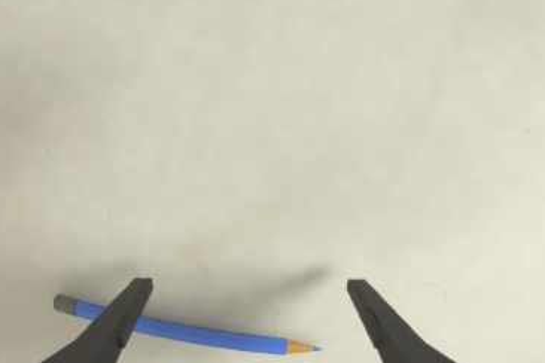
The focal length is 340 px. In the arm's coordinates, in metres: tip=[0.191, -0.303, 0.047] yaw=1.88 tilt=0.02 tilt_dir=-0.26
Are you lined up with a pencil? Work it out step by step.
Pencil: pixel (189, 331)
Spot straight below the gripper: (250, 264)
Error right in the image ≈ -0.029 m
Error up in the image ≈ -0.034 m
Image right, in the arm's axes = (cos(yaw), sin(yaw)) = (cos(1.88), sin(1.88)) = (-0.304, 0.953)
Image up, in the arm's axes = (-sin(yaw), cos(yaw)) = (-0.953, -0.304)
Move = error right × image right + error up × image up = -0.029 × (-0.304, 0.953) + (-0.034) × (-0.953, -0.304) = (0.041, -0.017) m
Target = tip + move = (0.191, -0.303) + (0.041, -0.017) = (0.232, -0.320) m
Length of the move = √(0.041² + (-0.017)²) = 0.044 m
Lined up (within 0.02 m)? 0.044 ≥ 0.02, so no
